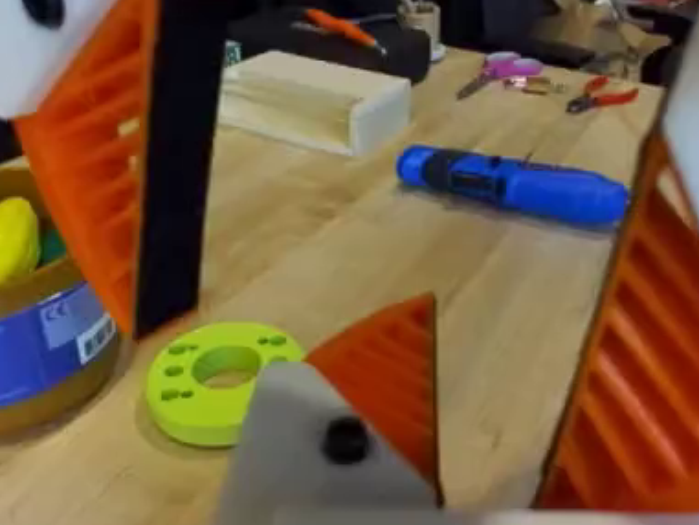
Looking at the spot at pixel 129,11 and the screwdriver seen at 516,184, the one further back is the screwdriver seen at 516,184.
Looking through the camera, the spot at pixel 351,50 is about 31.6 inches away.
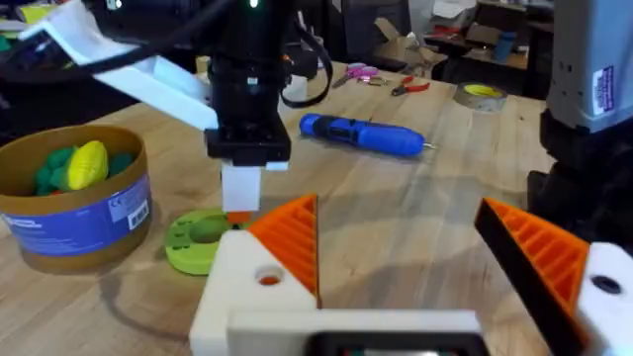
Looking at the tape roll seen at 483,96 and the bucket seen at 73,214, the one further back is the tape roll.
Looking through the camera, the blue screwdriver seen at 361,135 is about 22.6 inches away.
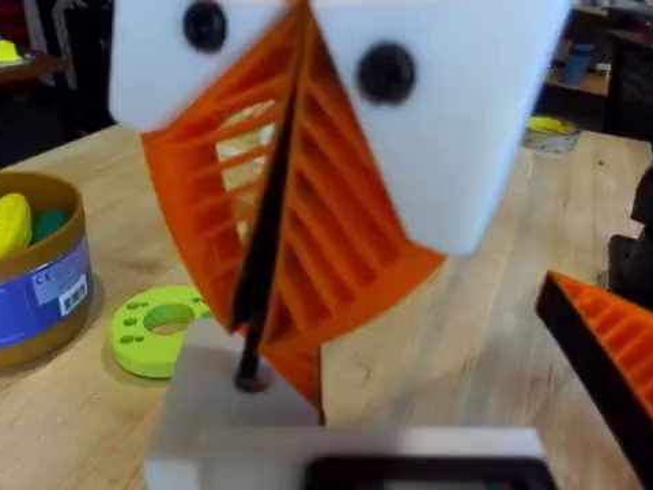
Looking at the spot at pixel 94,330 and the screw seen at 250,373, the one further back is the spot at pixel 94,330.
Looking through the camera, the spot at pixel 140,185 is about 23.7 inches away.
